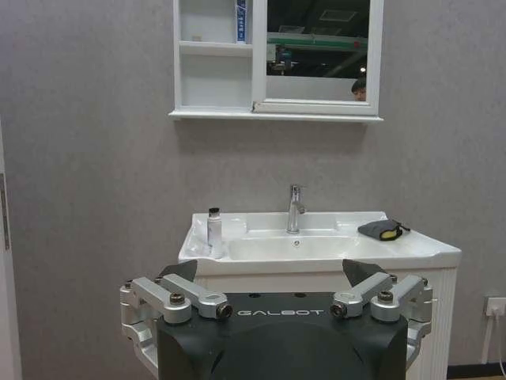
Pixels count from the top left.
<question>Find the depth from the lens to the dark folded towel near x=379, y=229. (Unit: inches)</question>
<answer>It's roughly 44 in from the lens.</answer>
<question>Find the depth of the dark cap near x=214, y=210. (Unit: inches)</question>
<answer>It's roughly 35 in from the lens.</answer>
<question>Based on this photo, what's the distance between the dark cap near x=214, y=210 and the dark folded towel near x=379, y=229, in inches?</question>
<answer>My estimate is 24 in.</answer>
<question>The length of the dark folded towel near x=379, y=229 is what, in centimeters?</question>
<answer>Around 17 cm, longest side.</answer>
